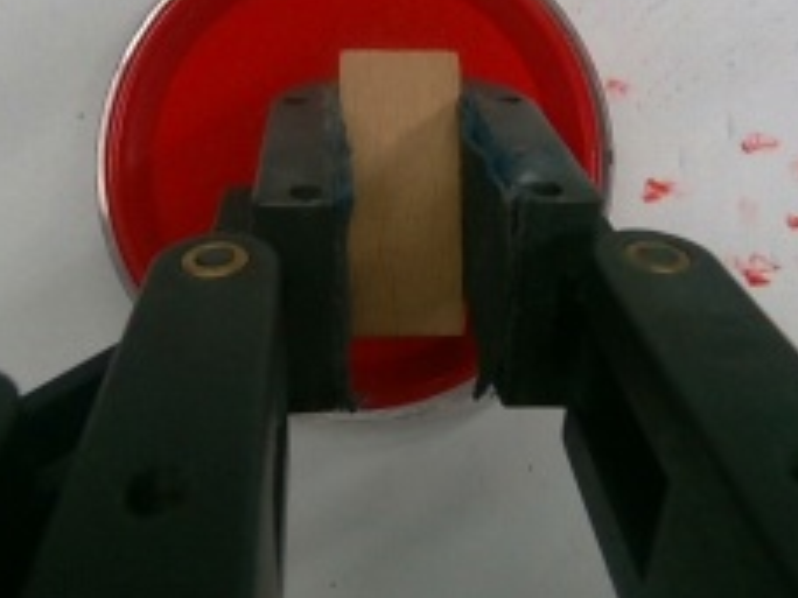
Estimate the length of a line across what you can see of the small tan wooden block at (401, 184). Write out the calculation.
Actual size ≈ 3.8 cm
Edge pixels: (400, 49), (404, 333)
Size in pixels = √((404 − 400)² + (333 − 49)²) = 284 px
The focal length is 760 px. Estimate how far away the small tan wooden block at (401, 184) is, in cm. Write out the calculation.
Depth = focal length × actual size / size in pixels = 760 × 3.8 / 284 = 10.2 cm
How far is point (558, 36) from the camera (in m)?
0.12
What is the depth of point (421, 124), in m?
0.10
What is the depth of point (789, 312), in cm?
12.5
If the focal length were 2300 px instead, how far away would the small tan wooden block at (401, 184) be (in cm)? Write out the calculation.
Depth = focal length × actual size / size in pixels = 2300 × 3.8 / 284 = 30.8 cm
